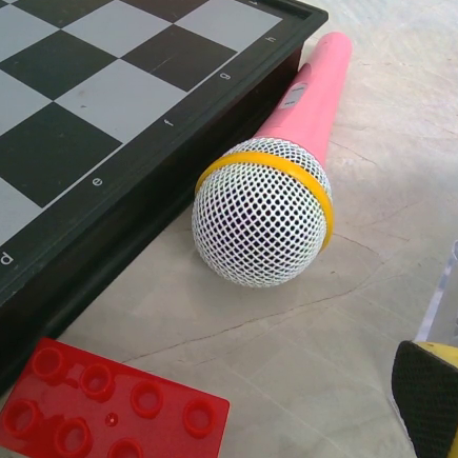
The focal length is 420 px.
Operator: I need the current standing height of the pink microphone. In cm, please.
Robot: 5.1 centimeters
